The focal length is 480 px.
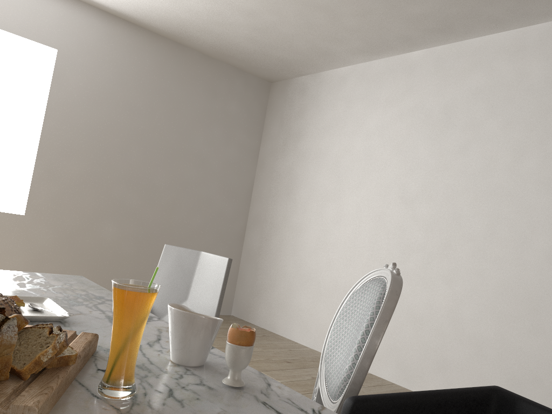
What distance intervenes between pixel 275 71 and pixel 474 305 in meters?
2.76

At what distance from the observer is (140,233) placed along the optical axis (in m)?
4.09

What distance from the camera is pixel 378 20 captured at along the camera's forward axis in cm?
319

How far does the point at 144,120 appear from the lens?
4.05 metres

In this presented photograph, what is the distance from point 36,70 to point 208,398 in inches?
153

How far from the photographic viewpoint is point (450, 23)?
121 inches

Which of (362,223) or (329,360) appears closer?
(329,360)

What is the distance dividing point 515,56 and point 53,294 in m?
2.91

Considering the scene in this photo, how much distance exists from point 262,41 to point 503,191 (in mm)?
2157

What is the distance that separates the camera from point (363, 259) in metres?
3.60

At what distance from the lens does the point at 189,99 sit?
430 centimetres

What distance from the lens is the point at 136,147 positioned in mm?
4018

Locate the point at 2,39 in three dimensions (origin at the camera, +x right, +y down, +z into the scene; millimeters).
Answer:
(-2119, -1301, 3704)

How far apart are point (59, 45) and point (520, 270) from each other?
3.52 m

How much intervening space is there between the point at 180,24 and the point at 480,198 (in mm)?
2597

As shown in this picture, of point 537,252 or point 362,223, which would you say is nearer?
point 537,252

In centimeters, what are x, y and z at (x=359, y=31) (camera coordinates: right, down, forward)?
(59, -124, 339)

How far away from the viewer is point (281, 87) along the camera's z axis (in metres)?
4.74

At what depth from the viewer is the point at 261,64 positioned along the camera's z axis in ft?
14.5

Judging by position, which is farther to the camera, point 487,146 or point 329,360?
point 487,146

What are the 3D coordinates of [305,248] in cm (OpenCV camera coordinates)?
(26, 36, 409)

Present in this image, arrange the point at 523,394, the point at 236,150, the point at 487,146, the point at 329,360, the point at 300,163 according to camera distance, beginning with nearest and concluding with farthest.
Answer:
the point at 329,360 < the point at 523,394 < the point at 487,146 < the point at 300,163 < the point at 236,150

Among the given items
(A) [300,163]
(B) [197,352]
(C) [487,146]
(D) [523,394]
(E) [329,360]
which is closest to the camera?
(B) [197,352]
